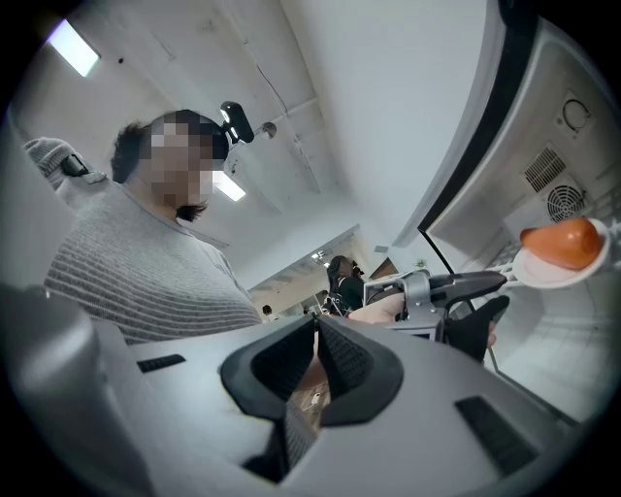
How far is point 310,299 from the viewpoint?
3806 millimetres

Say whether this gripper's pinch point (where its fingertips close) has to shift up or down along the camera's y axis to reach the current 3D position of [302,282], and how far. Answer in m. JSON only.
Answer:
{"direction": "down", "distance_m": 0.975}

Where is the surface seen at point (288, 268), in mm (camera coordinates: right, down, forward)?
(-432, 419, 2649)

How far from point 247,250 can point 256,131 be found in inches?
84.86

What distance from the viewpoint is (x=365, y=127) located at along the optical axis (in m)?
1.014

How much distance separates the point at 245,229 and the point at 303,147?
1940mm

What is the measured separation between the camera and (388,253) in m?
2.246

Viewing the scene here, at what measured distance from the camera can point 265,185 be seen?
7.267 ft

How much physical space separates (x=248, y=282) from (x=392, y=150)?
9.651ft

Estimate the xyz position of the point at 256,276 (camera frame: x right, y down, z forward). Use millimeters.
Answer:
(-1065, 587, 2678)

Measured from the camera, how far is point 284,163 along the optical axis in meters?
2.047

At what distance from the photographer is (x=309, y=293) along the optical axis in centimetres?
384.8

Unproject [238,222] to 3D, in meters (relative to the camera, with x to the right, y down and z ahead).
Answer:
(-1.413, -0.436, 2.608)

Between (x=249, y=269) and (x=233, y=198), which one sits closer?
(x=233, y=198)

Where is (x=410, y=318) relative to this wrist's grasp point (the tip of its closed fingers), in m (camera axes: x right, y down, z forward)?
(0.094, 0.012, 0.001)

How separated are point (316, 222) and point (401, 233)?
1.453 m

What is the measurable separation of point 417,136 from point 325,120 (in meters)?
1.313

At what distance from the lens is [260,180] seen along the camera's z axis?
2.085 m

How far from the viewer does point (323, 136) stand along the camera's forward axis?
5.732 ft

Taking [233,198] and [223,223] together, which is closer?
[233,198]

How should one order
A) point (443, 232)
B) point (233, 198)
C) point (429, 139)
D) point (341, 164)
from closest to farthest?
point (443, 232)
point (429, 139)
point (233, 198)
point (341, 164)

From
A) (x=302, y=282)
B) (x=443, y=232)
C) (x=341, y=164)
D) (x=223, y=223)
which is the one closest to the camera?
(x=443, y=232)

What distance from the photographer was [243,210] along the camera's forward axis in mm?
2426

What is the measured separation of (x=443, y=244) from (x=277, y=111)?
1.885 metres

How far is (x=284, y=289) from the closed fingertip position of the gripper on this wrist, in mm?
4146

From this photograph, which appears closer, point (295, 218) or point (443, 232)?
point (443, 232)

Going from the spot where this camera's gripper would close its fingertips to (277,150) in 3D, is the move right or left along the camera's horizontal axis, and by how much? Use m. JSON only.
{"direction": "left", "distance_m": 0.470}
